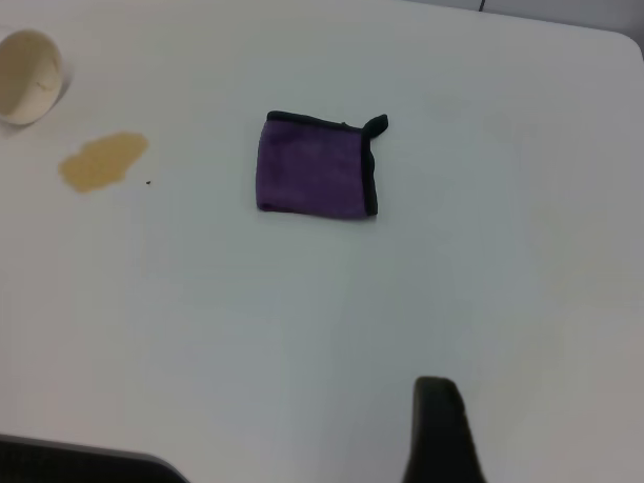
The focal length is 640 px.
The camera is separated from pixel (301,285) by 55 cm.
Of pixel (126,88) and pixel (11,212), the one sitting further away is pixel (126,88).
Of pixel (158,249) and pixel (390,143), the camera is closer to pixel (158,249).
